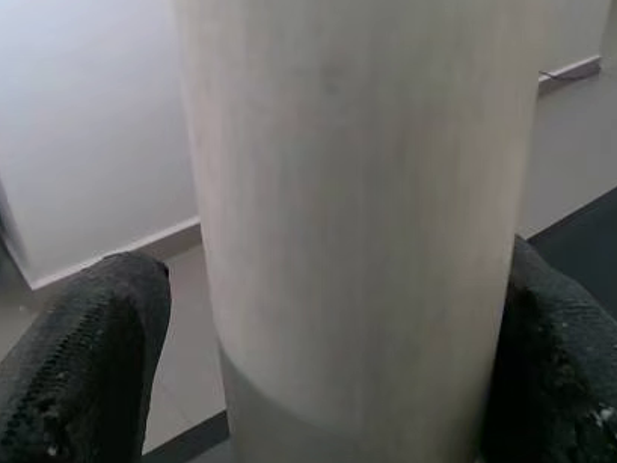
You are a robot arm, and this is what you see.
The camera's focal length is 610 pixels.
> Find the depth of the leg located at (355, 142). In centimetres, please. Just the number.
5.6
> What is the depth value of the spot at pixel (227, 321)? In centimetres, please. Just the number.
7.2
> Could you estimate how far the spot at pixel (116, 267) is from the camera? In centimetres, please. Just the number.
8.6
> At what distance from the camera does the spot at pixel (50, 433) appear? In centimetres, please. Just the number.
6.1
